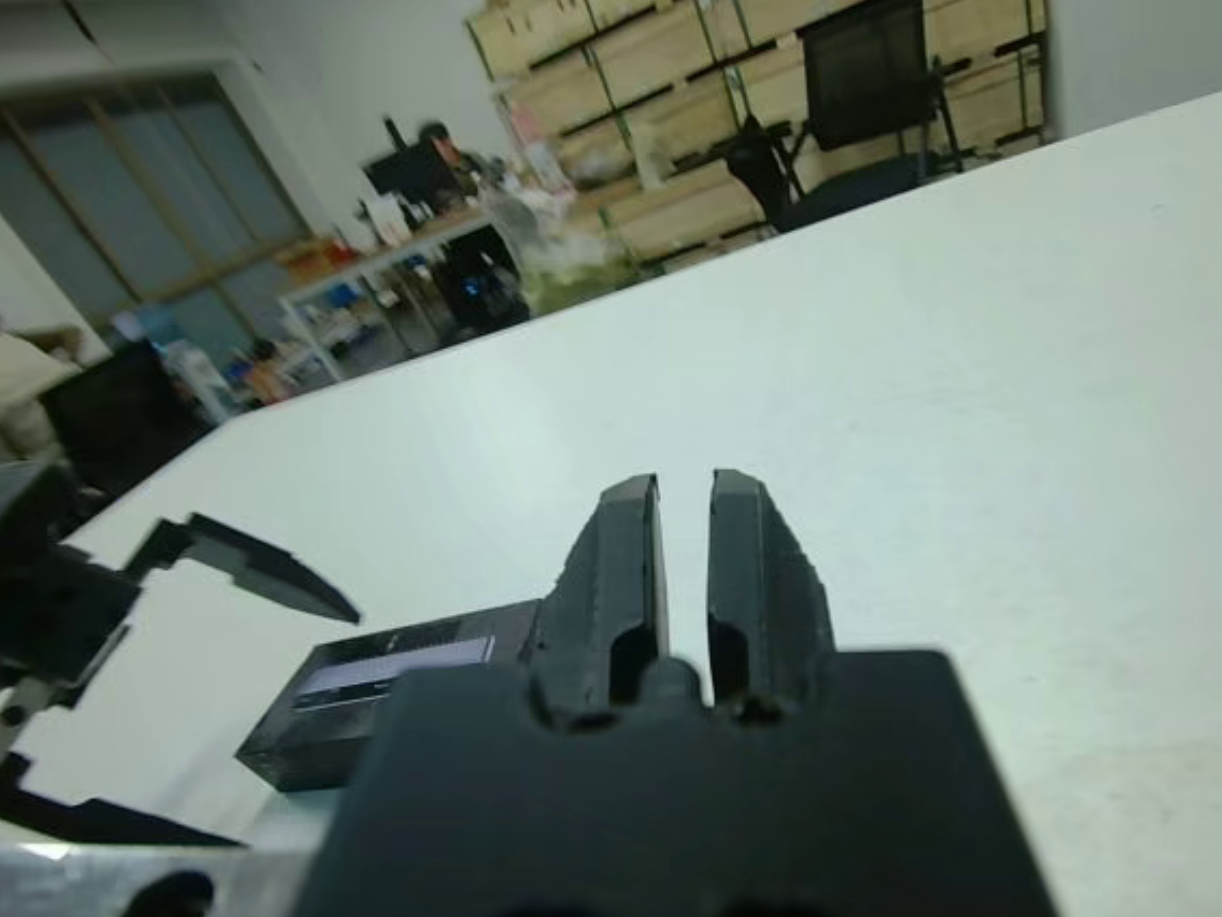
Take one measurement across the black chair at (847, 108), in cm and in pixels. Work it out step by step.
Actual size ≈ 69.2 cm
Edge pixels: (729, 149), (941, 76)
Size in the image = √((941 - 729)² + (149 - 76)²) = 224 px
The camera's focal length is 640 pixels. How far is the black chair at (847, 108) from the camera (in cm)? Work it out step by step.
Depth = focal length × actual size / size in the image = 640 × 69.2 / 224 = 197.7 cm
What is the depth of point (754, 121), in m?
2.221
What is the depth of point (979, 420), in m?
0.274
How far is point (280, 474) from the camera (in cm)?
58.4
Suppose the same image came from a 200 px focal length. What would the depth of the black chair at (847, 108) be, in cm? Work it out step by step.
Depth = focal length × actual size / size in the image = 200 × 69.2 / 224 = 61.8 cm
